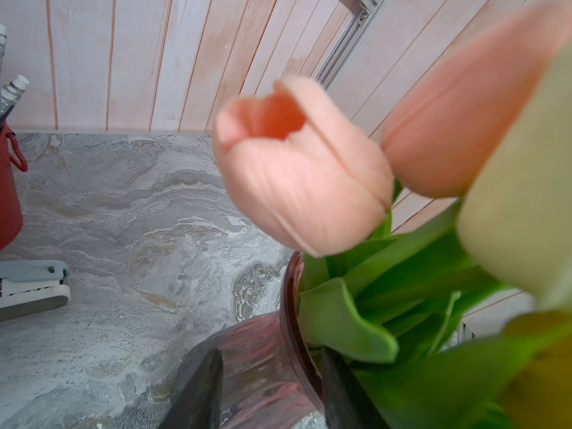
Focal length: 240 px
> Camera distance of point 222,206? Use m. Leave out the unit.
0.428
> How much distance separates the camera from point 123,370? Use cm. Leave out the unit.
22.2
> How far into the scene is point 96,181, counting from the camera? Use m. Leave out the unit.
0.322
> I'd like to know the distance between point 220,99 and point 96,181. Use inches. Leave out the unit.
11.8
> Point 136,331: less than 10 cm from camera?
no
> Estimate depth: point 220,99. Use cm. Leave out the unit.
51.9
